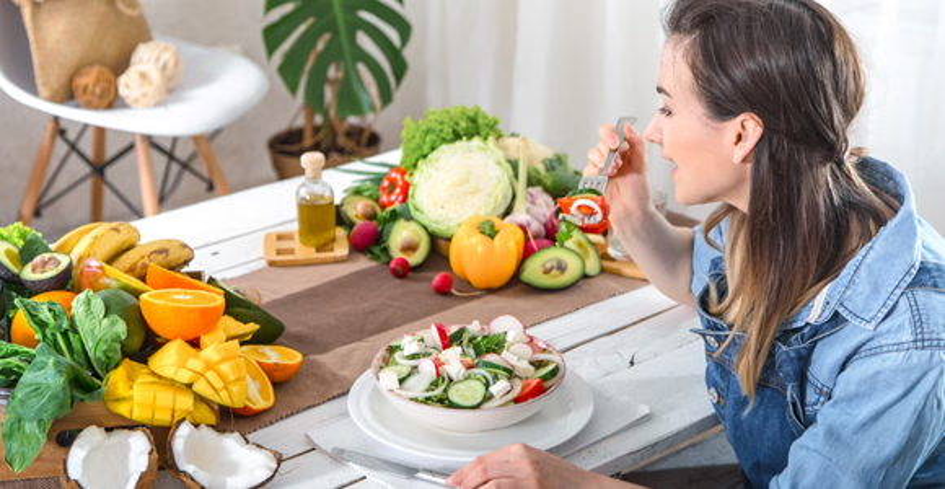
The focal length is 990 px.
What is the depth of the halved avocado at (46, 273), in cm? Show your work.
Endpoints: (19, 272), (72, 272)
Actual size ≈ 7.4 cm
Apparent size = 72 - 19 = 53 px
Depth = focal length · actual size / apparent size = 990 · 7.4 / 53 = 138.2 cm
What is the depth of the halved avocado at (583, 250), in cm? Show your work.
Endpoints: (560, 225), (601, 272)
Actual size ≈ 11.2 cm
Apparent size = √((601 - 560)² + (272 - 225)²) = 62 px
Depth = focal length · actual size / apparent size = 990 · 11.2 / 62 = 178.8 cm
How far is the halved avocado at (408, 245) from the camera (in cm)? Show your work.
Endpoints: (411, 219), (411, 267)
Actual size ≈ 8.8 cm
Apparent size = 267 - 219 = 48 px
Depth = focal length · actual size / apparent size = 990 · 8.8 / 48 = 181.5 cm
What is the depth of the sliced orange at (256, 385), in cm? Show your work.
Endpoints: (245, 355), (245, 416)
Actual size ≈ 8.3 cm
Apparent size = 416 - 355 = 61 px
Depth = focal length · actual size / apparent size = 990 · 8.3 / 61 = 134.7 cm
